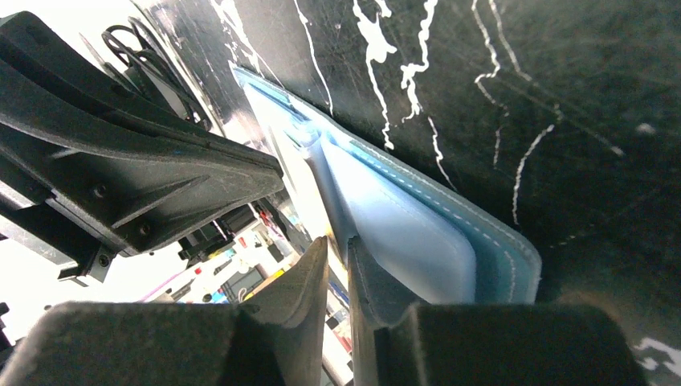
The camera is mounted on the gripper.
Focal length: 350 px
Input: Find the depth of point column 456, row 248.
[a] 5 cm
[b] 8 cm
Output: b
Input: How much farther off is point column 63, row 51 than point column 336, row 34?
[a] 6 cm
[b] 19 cm
[c] 11 cm
Output: a
Input: Give the depth of point column 382, row 97 relative to the camera.
[a] 8 cm
[b] 16 cm
[c] 2 cm
[d] 4 cm
Output: a
Input: Compute the depth of point column 249, row 153 in camera coordinates.
[a] 9 cm
[b] 32 cm
[c] 17 cm
[d] 5 cm
Output: c
Input: If I drew a straight line from point column 139, row 76 to point column 382, row 97, how long would it be?
[a] 41 cm
[b] 20 cm
Output: a
Input: In this picture, how far from the camera is point column 139, row 76?
[a] 39 cm
[b] 64 cm
Output: a
Input: Give the depth of point column 213, row 18 relative to the camera.
[a] 9 cm
[b] 16 cm
Output: b
Input: What's the spatial distance between point column 213, row 18 and point column 456, row 248?
[a] 7 cm
[b] 15 cm
[c] 30 cm
Output: b
